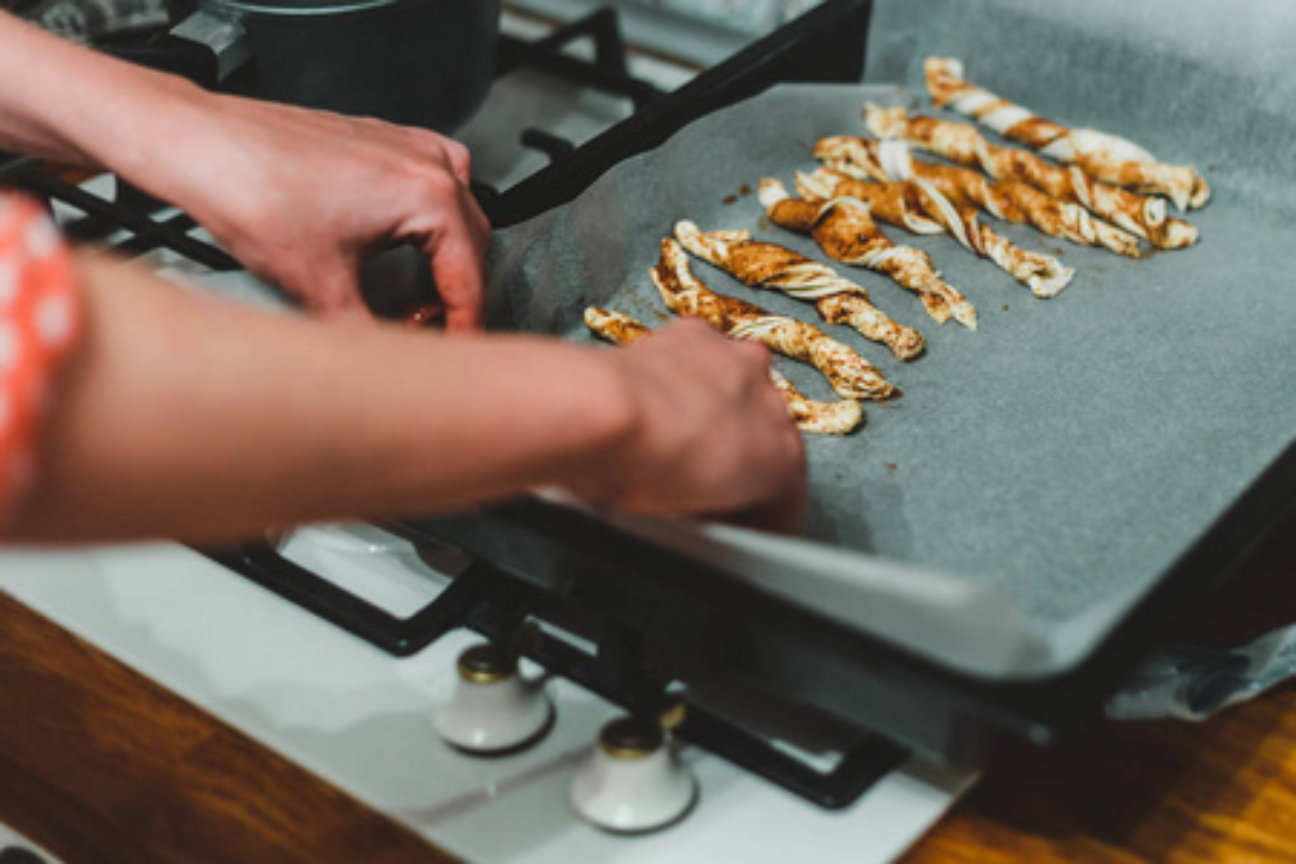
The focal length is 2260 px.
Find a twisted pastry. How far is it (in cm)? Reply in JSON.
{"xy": [1035, 174], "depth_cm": 107.7}
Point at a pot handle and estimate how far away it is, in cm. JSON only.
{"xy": [191, 50], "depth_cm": 97.5}
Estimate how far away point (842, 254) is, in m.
1.014
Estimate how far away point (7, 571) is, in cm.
87.6
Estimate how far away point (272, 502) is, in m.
0.622
